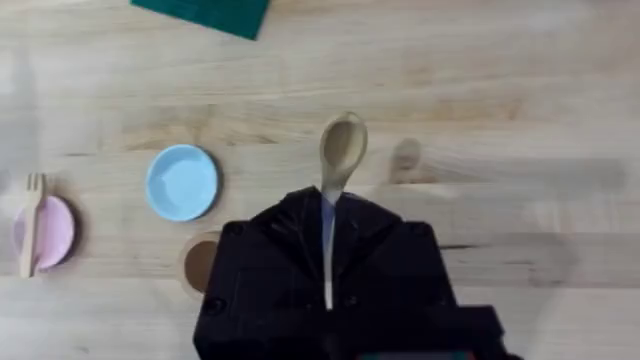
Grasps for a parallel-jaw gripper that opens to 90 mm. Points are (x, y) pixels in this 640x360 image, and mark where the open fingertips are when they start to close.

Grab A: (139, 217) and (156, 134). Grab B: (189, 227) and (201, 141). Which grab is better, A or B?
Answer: B

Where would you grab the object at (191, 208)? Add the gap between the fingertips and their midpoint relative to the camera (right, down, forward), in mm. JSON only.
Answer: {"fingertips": [[178, 226], [191, 140]], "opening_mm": 90, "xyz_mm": [-145, 9, 380]}

